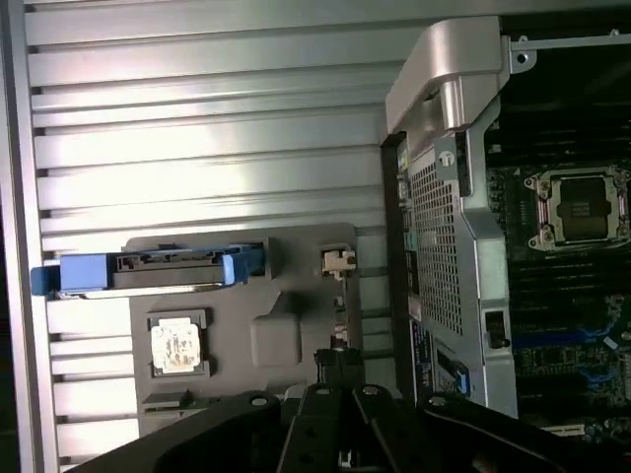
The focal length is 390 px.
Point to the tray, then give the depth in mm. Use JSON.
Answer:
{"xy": [296, 335], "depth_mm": 229}

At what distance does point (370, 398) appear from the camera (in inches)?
4.09

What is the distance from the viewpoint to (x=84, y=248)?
0.37 meters

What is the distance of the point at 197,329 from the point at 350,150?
0.22m

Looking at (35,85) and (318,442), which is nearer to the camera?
(318,442)

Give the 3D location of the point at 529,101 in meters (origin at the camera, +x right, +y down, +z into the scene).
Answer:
(0.193, -0.125, 0.344)

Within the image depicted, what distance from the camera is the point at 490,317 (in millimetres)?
207

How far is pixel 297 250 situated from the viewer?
364 mm

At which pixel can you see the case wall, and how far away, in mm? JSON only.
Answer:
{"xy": [443, 197], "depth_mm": 249}

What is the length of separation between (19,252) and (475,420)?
1.395ft

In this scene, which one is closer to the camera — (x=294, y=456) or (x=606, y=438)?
(x=294, y=456)

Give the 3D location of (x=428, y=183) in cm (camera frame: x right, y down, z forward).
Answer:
(8.1, -4.1, 27.6)

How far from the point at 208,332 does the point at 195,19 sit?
0.30 meters

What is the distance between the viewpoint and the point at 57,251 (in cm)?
37.1

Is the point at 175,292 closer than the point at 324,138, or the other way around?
the point at 175,292

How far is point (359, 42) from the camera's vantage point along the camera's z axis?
1.212 feet

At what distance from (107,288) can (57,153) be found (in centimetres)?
23.1

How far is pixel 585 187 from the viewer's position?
358 millimetres

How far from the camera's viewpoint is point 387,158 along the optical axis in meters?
0.36
